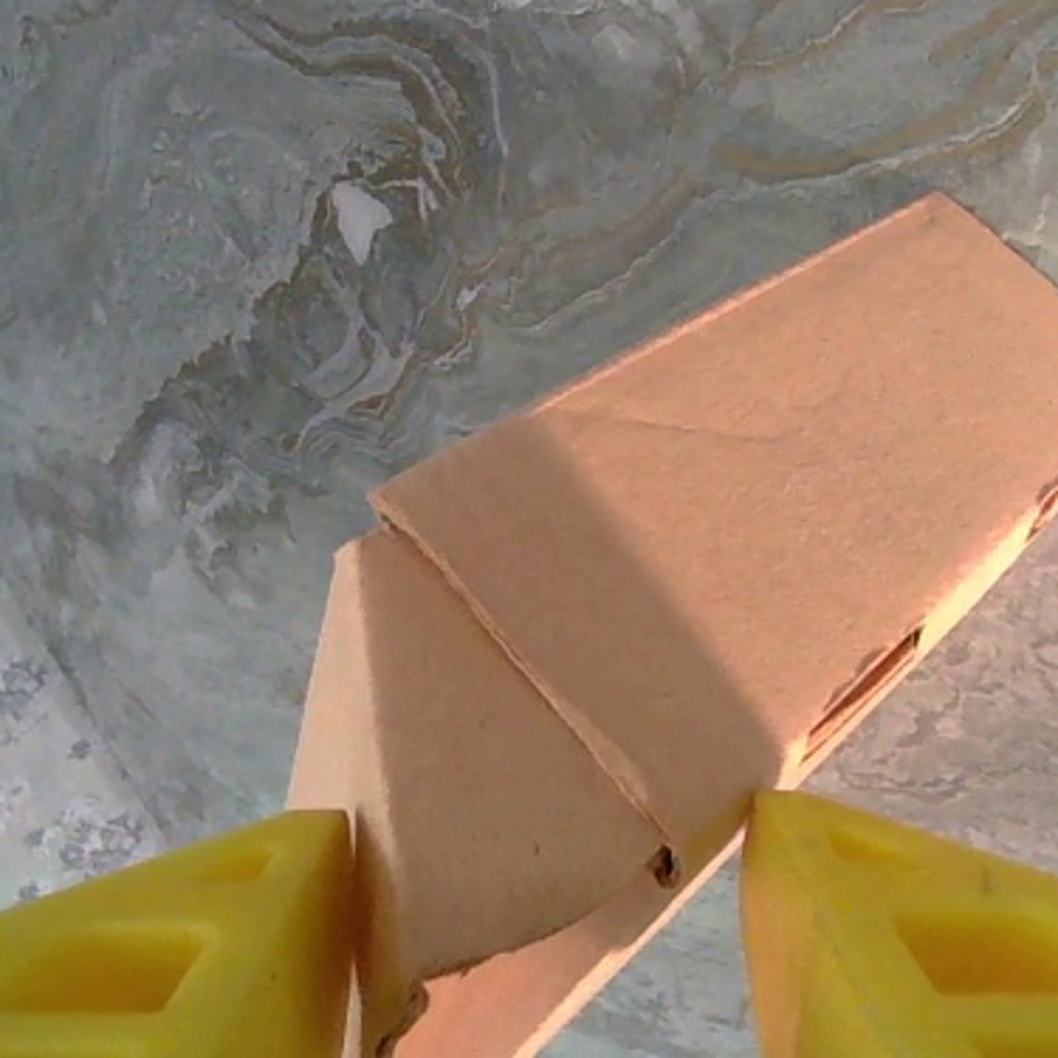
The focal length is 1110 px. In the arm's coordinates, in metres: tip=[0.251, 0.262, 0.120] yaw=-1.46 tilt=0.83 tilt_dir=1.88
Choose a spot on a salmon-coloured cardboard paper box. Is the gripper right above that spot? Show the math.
Salmon-coloured cardboard paper box: at (613, 619)
Spot straight below the gripper: (552, 855)
Error right in the image ≈ -0.005 m, ignoring height (the point only appears right of the landing spot because of the viewpoint)
Error up in the image ≈ 0.015 m
Image right, in the arm's axes = (cos(yaw), sin(yaw)) = (cos(-1.46), sin(-1.46)) = (0.111, -0.994)
Image up, in the arm's axes = (-sin(yaw), cos(yaw)) = (0.994, 0.111)
Move = error right * image right + error up * image up = -0.005 * (0.111, -0.994) + 0.015 * (0.994, 0.111) = (0.014, 0.007) m
Target = tip + move = (0.251, 0.262) + (0.014, 0.007) = (0.265, 0.269) m
Length of the move = sqrt(0.014^2 + 0.007^2) = 0.016 m
Lined up (within 0.02 m)? 0.016 < 0.02, so yes
